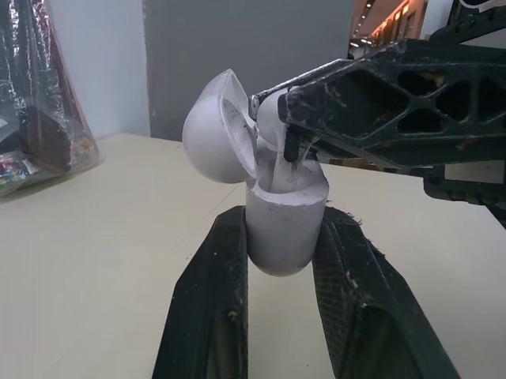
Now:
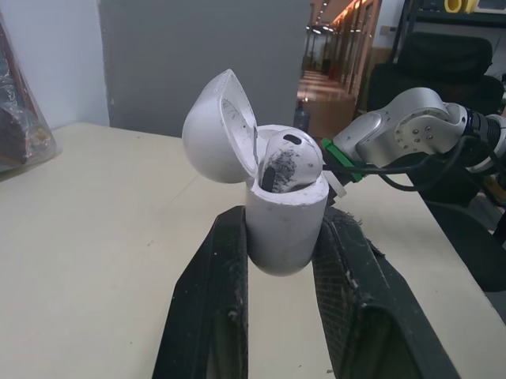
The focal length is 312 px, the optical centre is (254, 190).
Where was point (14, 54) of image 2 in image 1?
[65, 66]
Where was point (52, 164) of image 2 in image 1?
[94, 172]
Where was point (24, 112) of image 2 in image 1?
[70, 121]
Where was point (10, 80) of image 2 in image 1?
[59, 91]
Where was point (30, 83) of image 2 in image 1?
[78, 94]
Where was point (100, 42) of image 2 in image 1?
[143, 56]
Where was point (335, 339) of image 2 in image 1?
on the gripper
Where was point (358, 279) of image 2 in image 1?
on the gripper
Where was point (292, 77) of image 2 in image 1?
hidden
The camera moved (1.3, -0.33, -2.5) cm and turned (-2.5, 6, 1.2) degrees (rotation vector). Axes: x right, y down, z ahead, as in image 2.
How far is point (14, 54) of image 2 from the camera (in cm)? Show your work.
In image 1: (65, 66)
Lens distortion: small
Without the rotation = (65, 66) rotated by (2.5, -6, -1.2) degrees = (10, 45)
Parallax in y = 45 − 54 = -9 px, too small to triangulate
Depth by eye ≈ 50.5 cm
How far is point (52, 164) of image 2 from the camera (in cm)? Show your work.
In image 1: (94, 172)
Lens distortion: small
Without the rotation = (94, 172) rotated by (2.5, -6, -1.2) degrees = (49, 161)
Parallax in x = 49 − 52 = -3 px, too small to triangulate
Depth by eye ≈ 52.9 cm
